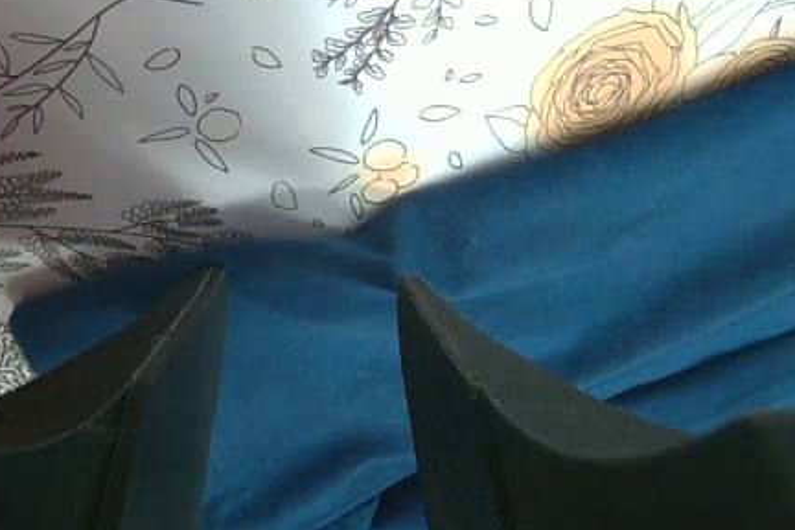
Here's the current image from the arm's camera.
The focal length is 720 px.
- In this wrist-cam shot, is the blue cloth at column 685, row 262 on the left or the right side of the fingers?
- Right.
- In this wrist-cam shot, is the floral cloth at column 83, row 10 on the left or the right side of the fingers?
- Left.
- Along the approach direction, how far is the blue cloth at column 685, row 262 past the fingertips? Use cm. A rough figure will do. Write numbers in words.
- Three centimetres.
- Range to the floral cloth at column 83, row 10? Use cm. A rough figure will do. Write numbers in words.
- Eleven centimetres.
